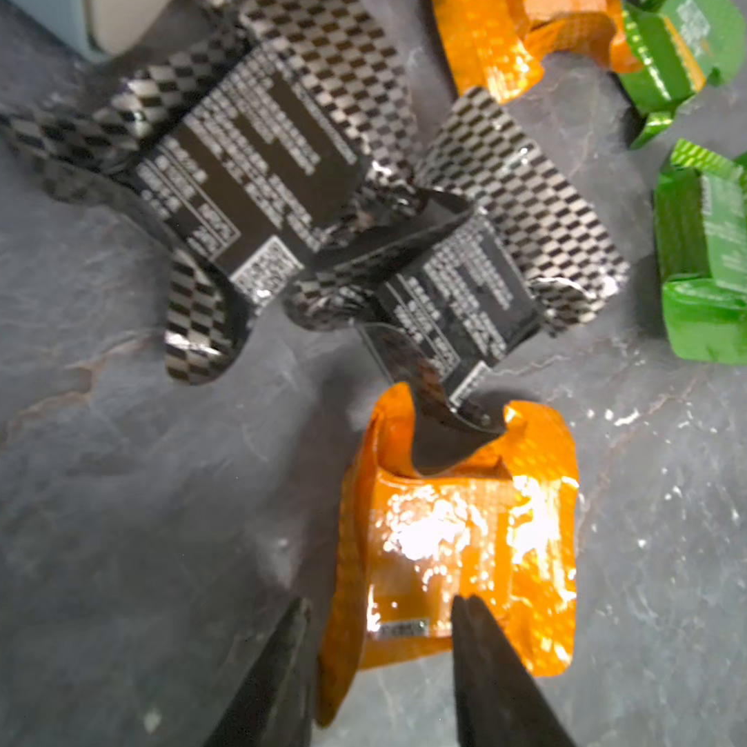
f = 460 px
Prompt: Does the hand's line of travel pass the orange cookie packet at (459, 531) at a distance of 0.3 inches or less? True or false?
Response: false

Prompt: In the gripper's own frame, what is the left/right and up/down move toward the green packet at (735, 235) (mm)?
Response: Go 136 millimeters right and 45 millimeters up.

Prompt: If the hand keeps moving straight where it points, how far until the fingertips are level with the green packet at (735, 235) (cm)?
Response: Around 12 centimeters forward.

